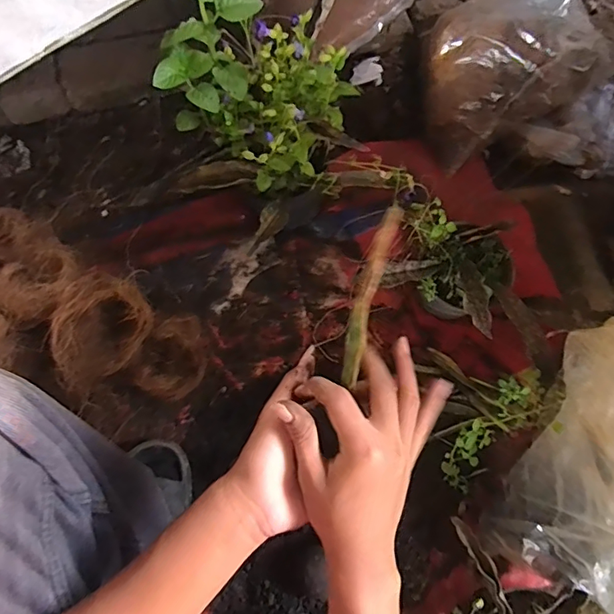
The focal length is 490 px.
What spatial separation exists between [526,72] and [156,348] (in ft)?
2.319

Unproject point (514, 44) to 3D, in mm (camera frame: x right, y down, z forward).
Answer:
(326, -412, 764)

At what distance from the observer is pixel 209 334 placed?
734mm

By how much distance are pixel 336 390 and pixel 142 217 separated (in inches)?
23.79

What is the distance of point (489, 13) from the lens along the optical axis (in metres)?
0.717

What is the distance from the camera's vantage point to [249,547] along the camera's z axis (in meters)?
0.337

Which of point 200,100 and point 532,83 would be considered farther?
point 532,83

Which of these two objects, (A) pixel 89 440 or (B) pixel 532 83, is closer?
(A) pixel 89 440

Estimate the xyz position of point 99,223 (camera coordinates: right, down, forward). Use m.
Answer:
(-0.343, -0.138, 0.804)

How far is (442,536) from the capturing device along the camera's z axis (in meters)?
0.651

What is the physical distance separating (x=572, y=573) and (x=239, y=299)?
54.9 centimetres

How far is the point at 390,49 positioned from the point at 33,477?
0.904 metres

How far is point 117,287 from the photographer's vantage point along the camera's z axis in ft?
1.962

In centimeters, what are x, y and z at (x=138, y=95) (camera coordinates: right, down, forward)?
(-30.1, -37.6, 86.6)

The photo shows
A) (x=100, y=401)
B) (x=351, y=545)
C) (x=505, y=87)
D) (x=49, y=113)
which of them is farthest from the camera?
(x=49, y=113)

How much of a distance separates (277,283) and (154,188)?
229 millimetres

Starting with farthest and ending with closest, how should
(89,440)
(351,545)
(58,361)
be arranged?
1. (58,361)
2. (89,440)
3. (351,545)

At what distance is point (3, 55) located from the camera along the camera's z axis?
51.2 cm

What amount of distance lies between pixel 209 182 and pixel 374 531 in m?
0.502

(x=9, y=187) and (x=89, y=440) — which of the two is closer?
(x=89, y=440)

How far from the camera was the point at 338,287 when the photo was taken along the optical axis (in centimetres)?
77.1

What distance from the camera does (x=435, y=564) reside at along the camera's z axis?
640 mm

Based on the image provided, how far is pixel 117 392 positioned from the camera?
2.278ft
